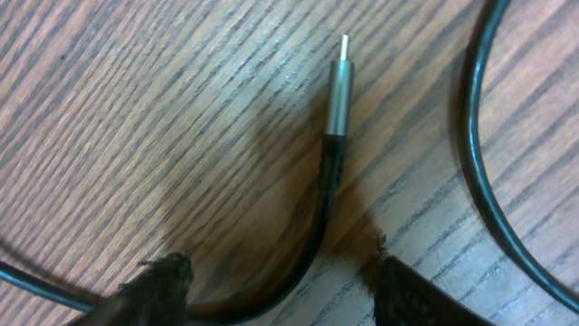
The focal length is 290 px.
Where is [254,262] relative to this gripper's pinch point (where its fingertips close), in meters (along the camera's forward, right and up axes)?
(0.008, -0.011, 0.000)

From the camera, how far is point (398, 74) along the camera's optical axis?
3.50 inches

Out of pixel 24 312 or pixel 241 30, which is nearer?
pixel 241 30

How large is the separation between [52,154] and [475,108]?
0.143 m

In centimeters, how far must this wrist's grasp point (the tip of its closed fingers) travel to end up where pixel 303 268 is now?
0.7

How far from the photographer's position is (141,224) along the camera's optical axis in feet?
0.346

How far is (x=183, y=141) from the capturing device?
99 mm

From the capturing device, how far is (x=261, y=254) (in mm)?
102

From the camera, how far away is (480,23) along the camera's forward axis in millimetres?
84

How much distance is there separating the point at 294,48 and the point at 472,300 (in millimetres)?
100

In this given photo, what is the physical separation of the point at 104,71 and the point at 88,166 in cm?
3.4

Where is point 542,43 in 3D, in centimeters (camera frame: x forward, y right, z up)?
(8.3, 7.3, 3.4)

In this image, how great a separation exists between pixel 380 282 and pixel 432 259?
0.77 inches

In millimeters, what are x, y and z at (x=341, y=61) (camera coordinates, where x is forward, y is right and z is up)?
(88, 16, 30)

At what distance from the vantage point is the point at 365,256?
98mm

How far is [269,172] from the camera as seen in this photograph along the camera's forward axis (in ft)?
0.320

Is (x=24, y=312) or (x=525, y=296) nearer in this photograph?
(x=525, y=296)

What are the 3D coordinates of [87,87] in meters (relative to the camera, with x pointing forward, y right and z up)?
(0.100, -0.069, 0.026)

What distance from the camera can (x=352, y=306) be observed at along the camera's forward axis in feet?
0.331

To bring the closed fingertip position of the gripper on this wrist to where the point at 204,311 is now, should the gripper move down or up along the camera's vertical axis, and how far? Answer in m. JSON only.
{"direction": "down", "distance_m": 0.021}

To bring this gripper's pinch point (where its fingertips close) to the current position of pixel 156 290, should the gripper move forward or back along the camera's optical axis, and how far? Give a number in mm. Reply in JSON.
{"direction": "back", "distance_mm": 26}

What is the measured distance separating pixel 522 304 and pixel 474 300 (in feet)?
0.048

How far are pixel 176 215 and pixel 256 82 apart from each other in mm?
54

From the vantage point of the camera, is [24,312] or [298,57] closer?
[298,57]

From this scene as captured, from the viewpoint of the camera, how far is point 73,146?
0.104 metres
